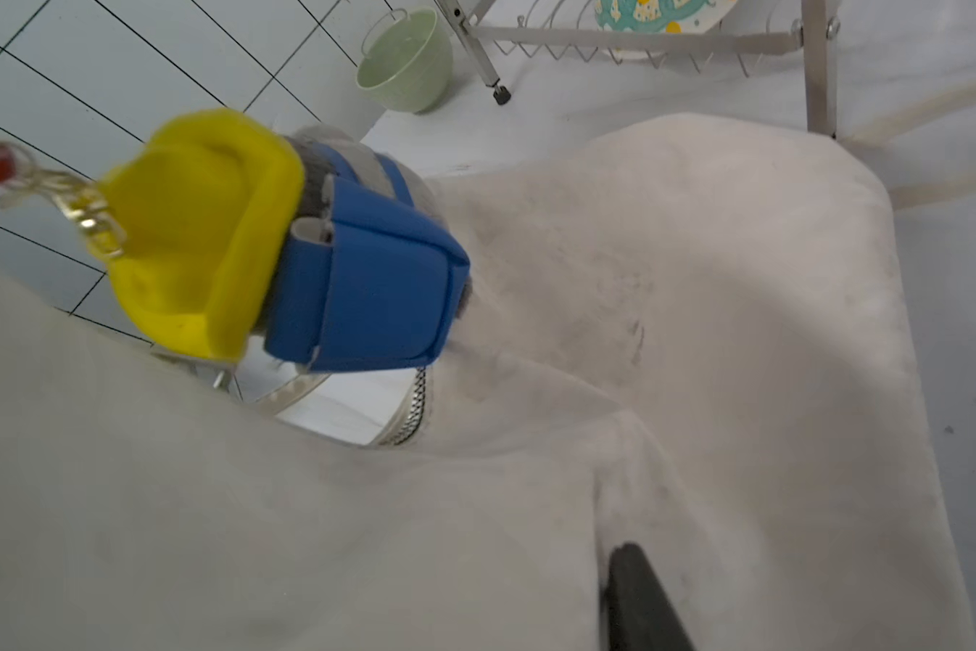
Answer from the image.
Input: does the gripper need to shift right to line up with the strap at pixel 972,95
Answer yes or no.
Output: Yes.
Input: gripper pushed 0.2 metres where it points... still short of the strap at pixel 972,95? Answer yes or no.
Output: Yes.
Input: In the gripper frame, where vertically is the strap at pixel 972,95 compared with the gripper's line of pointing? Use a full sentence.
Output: For the arm to point straight at the strap at pixel 972,95, its up/down shift in the gripper's own frame is 0.058 metres up.
